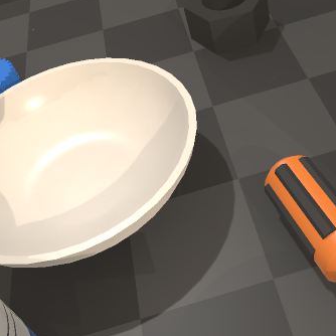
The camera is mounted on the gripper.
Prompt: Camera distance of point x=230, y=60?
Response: Somewhere near 0.260 m.

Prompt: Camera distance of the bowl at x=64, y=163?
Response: Somewhere near 0.234 m.

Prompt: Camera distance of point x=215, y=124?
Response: Somewhere near 0.233 m.

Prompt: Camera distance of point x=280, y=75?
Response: Somewhere near 0.244 m.

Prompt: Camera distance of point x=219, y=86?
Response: Somewhere near 0.249 m.

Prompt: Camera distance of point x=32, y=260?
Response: Somewhere near 0.171 m.

